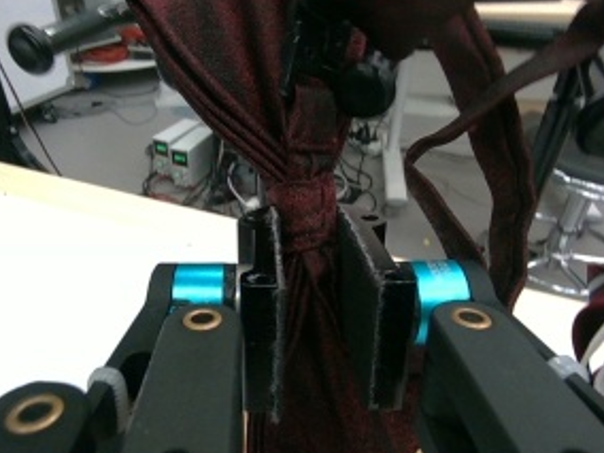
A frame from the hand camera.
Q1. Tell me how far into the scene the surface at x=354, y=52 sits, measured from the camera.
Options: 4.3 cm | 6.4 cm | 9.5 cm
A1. 9.5 cm

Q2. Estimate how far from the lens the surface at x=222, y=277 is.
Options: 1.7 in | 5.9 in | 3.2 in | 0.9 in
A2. 3.2 in

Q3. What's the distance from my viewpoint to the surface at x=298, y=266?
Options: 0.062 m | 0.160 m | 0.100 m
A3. 0.100 m

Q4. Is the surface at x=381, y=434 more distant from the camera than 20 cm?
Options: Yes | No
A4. No

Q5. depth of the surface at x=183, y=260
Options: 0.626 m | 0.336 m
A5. 0.336 m

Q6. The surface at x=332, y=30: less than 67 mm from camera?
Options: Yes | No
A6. No

